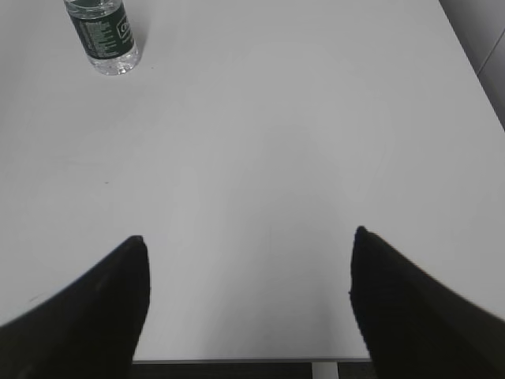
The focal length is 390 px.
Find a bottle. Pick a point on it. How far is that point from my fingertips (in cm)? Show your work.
Where the fingertips would meet: pixel (250, 256), depth: about 12.1 cm
Bottle: pixel (103, 32), depth: about 43.3 cm
Ahead = object depth - fingertip depth = 43.3 - 12.1 = 31.2 cm
Right of the fingertips: about -16.6 cm
Down from the fingertips: about -18.3 cm
Total distance = sqrt(ahead^2 + right^2 + down^2) = sqrt(31.2^2 + (-16.6)^2 + (-18.3)^2) = 39.8 cm
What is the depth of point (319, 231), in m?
0.367
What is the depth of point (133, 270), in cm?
10.4
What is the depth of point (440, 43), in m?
0.535
